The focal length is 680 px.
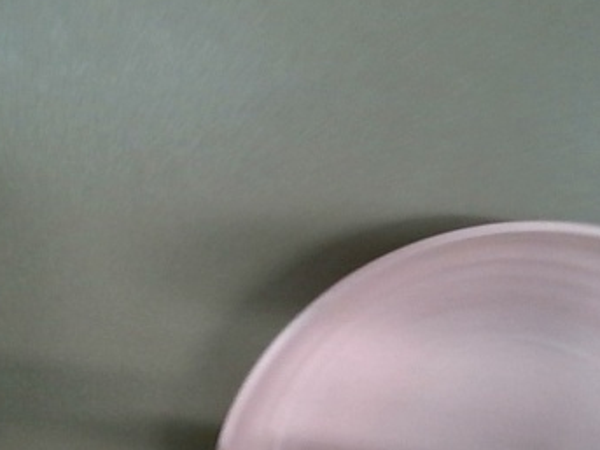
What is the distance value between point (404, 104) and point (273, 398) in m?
0.107

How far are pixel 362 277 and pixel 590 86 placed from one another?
0.308ft

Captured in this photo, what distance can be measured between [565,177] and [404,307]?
67 millimetres

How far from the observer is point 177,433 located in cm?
23.8

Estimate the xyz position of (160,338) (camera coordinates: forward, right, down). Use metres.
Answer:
(0.235, -0.050, 0.040)

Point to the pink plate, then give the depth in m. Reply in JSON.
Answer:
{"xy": [509, 443], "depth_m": 0.238}

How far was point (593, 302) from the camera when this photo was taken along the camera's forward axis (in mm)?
232

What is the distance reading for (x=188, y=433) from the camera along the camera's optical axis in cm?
23.8

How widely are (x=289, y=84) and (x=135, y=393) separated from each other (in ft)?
0.393

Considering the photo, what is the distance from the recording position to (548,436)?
238 mm

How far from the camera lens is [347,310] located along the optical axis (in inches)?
8.97

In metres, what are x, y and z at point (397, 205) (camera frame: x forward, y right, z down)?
(0.232, 0.032, -0.006)

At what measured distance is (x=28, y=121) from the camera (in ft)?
0.747

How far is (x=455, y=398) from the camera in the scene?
0.236 m

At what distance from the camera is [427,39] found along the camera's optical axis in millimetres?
227
